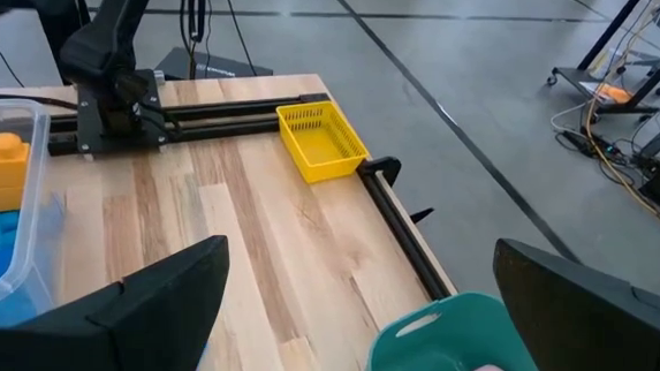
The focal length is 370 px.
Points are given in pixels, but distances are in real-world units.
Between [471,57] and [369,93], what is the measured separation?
123.4cm

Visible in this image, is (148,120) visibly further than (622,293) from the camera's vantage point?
Yes

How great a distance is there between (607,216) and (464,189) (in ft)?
2.836

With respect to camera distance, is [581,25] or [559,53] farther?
[581,25]

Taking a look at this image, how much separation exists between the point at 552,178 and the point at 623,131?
102.7 centimetres

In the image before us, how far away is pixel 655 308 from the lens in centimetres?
6.6

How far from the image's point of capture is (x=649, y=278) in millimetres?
1842

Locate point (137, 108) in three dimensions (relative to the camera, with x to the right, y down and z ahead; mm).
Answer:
(-308, -123, 596)

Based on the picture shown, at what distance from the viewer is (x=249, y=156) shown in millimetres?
645

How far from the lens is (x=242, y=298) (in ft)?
1.553

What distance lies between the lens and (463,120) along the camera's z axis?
244.5 cm

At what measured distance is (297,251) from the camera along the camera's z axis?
1.764 feet

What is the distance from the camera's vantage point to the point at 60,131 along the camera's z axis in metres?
0.592

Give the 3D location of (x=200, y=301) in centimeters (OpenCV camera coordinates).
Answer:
(-3.1, 2.8, 8.9)

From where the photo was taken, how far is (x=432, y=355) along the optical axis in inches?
18.13

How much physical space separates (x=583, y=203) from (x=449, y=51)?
5.278 feet

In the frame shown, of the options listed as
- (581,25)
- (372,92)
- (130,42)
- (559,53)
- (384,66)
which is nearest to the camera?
(130,42)

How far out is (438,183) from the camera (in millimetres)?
1992

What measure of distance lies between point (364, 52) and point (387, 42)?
315mm

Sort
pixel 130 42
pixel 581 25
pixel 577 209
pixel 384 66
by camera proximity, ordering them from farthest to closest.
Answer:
1. pixel 581 25
2. pixel 384 66
3. pixel 577 209
4. pixel 130 42

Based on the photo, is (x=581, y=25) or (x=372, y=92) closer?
(x=372, y=92)

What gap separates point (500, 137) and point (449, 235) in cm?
98.6

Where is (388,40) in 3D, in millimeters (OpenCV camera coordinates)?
(470, -1156, 3001)
